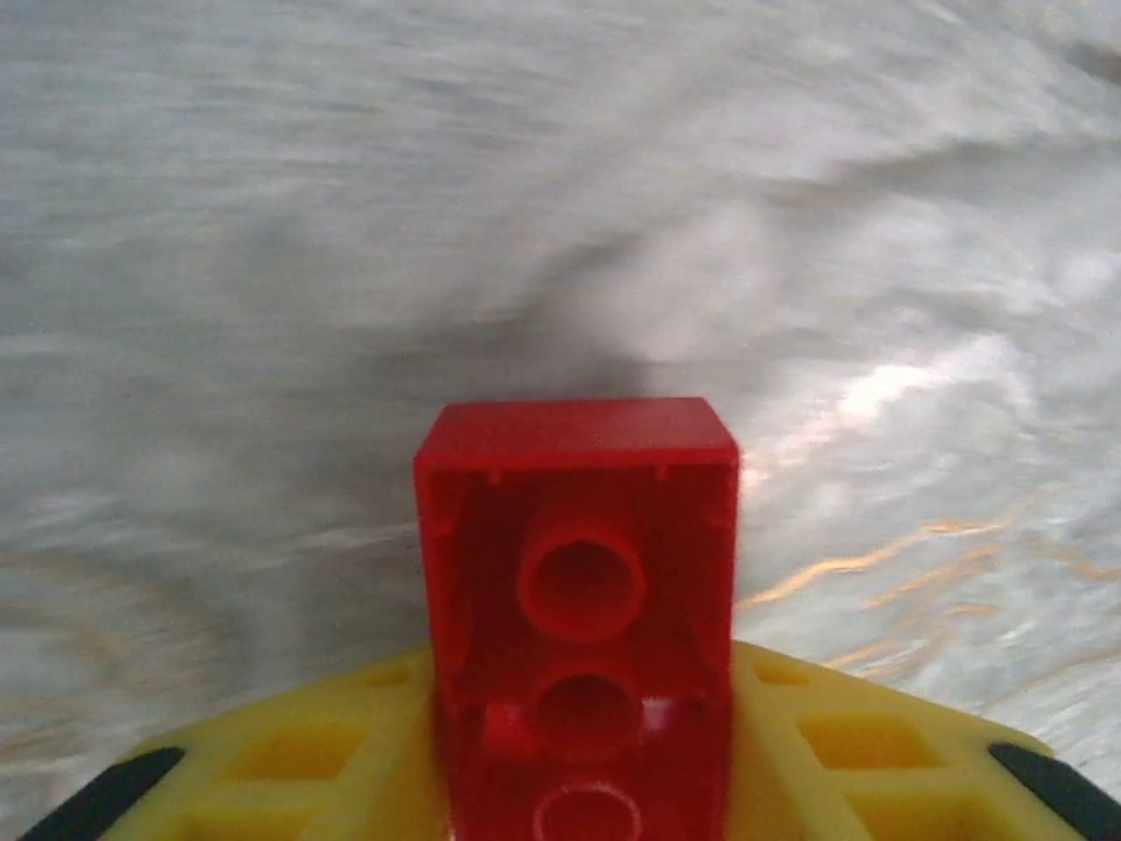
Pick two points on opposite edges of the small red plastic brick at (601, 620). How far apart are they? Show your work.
Real size ≈ 3.2 cm
Endpoints: (431, 620), (729, 620)
Apparent size = 729 - 431 = 298 px
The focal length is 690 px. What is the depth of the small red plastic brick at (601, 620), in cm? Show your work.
Distance = focal length × real size / apparent size = 690 × 3.2 / 298 = 7.4 cm
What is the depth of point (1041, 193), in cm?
8.9
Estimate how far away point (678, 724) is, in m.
0.084
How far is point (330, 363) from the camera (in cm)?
8.4
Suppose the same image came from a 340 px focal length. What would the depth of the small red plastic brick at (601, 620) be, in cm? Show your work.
Distance = focal length × real size / apparent size = 340 × 3.2 / 298 = 3.7 cm
